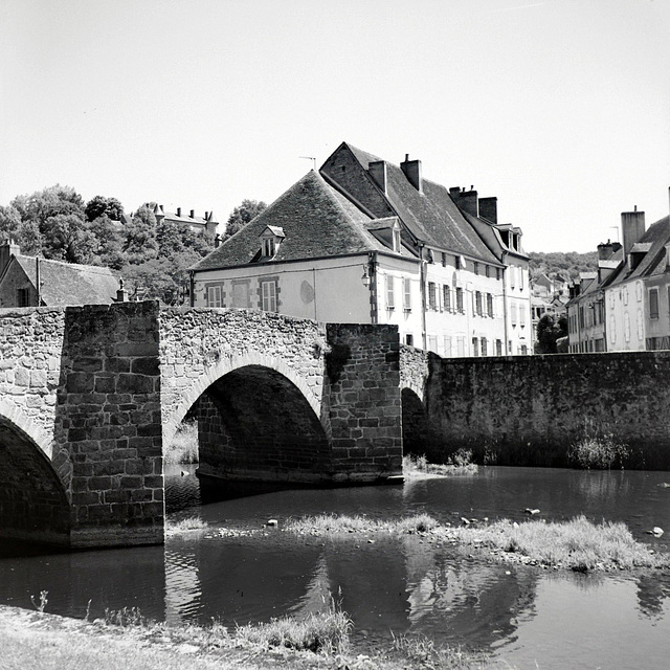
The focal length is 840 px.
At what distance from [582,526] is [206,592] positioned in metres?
6.44

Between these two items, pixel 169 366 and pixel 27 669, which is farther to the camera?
pixel 169 366

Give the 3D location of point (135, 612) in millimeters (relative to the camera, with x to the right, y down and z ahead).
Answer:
(-2319, 3232, 9766)

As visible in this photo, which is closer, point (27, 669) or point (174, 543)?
point (27, 669)

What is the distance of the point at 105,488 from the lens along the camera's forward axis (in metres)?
12.8

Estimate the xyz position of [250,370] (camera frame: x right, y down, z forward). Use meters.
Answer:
(-1.71, 0.71, 17.02)

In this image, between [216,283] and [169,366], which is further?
[216,283]

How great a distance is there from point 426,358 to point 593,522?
32.7ft

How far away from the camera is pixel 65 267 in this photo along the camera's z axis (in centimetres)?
3750

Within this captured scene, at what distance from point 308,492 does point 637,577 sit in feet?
28.9

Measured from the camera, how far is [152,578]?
37.3 feet

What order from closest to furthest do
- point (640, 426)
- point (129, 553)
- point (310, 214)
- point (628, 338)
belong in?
point (129, 553)
point (640, 426)
point (310, 214)
point (628, 338)

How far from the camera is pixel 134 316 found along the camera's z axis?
42.8 ft

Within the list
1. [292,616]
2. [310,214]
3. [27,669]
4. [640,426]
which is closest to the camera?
[27,669]

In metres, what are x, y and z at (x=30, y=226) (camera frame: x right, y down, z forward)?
(-24.56, -8.75, 67.81)

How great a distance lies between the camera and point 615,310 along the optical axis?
39469 millimetres

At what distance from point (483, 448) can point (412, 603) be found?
543 inches

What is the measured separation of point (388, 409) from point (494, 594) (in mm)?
8999

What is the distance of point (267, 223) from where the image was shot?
30.9 metres

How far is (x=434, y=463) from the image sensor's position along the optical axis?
2366cm

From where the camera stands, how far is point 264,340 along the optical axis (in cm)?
1677

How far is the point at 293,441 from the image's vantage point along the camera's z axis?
20031 millimetres

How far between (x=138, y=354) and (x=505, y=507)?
25.9ft
